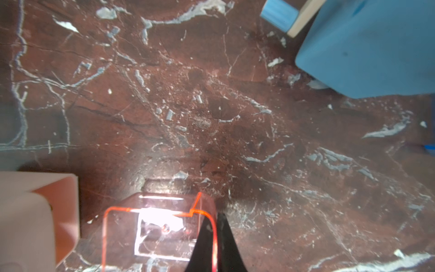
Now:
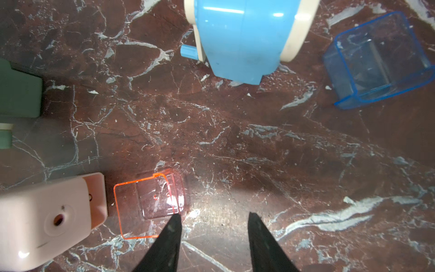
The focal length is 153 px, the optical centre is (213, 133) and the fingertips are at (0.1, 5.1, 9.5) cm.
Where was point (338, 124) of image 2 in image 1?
[418, 171]
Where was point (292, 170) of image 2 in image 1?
[352, 213]
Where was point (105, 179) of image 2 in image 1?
[80, 183]
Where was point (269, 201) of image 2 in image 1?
[317, 244]
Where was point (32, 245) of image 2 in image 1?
out of view
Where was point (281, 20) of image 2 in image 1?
out of view
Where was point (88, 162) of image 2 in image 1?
[47, 151]
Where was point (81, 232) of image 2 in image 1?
out of view
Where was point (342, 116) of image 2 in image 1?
[426, 163]
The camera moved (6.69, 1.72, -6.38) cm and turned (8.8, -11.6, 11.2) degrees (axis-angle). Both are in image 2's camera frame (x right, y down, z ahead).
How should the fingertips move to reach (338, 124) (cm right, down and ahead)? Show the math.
Same point in image 1: (418, 171)
Lens distortion: small
With the camera's turn undone = (418, 171) rotated by (-8.8, 11.6, -11.2) degrees = (561, 154)
Disparity in x = 561 - 338 = 223 px
Pixels from centre = 561 - 213 = 348 px
Depth = (focal length * move right - pixels from centre * move ahead) / disparity = (153 * 6.69 - 348 * (-6.38)) / 223 = (1023.57 - (-2220.24)) / 223 = 3243.81 / 223 = 14.5 cm
Right of the camera = (x - centre x) * depth / focal length = (338 - 213) * 14.5 / 153 = 11.8 cm
Down from the camera = (y - centre y) * depth / focal length = (124 - 133) * 14.5 / 153 = -0.9 cm
Offset = (right, down, depth) - fingertips = (11.8, -0.9, 14.5) - (0.1, 5.1, 9.5) = (11.7, -6.0, 5.0) cm
Between the fingers? no
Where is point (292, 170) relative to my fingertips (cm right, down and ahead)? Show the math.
Same point in image 1: (352, 213)
Lens distortion: small
With the camera's turn undone = (352, 213) rotated by (-8.8, 11.6, -11.2) degrees = (467, 230)
Disparity in x = 467 - 292 = 175 px
Pixels from centre = 467 - 213 = 254 px
Depth = (focal length * move right - pixels from centre * move ahead) / disparity = (153 * 6.69 - 254 * (-6.38)) / 175 = (1023.57 - (-1620.52)) / 175 = 2644.09 / 175 = 15.1 cm
Right of the camera ~ 7.7 cm
Down from the camera ~ 3.4 cm
Offset = (right, down, depth) - fingertips = (7.7, 3.4, 15.1) - (0.1, 5.1, 9.5) = (7.6, -1.7, 5.6) cm
Between the fingers? no
